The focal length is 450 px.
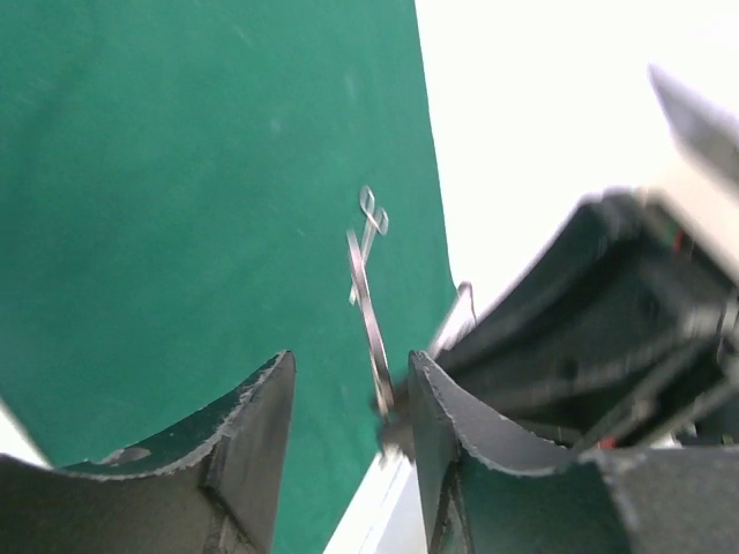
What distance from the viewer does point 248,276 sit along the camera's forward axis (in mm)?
326

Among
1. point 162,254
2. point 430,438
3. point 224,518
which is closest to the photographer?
point 224,518

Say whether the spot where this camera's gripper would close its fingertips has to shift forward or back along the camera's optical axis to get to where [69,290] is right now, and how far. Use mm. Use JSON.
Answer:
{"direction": "forward", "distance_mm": 66}

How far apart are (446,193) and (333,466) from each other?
0.47 m

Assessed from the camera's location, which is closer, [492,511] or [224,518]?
[492,511]

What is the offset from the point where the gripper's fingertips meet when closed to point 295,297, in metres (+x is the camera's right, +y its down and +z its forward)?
(-0.060, -0.011, 0.229)

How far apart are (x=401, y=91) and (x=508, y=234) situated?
1.195 ft

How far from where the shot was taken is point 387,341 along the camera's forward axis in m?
0.55

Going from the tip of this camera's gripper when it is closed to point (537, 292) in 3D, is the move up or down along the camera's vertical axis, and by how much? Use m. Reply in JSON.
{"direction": "up", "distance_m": 0.020}

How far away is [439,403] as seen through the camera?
9.7 centimetres

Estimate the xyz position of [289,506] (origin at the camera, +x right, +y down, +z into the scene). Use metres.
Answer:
(-0.074, 0.190, 0.377)

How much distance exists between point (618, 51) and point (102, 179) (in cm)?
69.1

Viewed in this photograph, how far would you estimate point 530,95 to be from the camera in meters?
0.70

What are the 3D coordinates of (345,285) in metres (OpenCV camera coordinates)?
(-0.031, 0.005, 0.455)

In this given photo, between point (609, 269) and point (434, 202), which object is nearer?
point (609, 269)

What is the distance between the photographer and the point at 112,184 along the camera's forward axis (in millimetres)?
232

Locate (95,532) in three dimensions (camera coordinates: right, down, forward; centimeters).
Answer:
(-2.9, 2.6, 4.6)

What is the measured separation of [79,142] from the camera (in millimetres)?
216

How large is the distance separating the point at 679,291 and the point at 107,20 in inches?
11.02

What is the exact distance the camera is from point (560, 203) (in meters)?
0.76

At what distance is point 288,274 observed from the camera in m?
0.37

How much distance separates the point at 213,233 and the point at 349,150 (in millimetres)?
203

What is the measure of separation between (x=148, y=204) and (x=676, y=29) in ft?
2.29

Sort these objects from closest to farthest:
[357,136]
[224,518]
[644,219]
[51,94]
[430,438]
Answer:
[224,518]
[430,438]
[644,219]
[51,94]
[357,136]

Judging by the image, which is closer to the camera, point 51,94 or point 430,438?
point 430,438

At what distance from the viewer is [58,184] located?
0.21 m

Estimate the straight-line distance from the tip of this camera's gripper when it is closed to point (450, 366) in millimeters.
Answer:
46
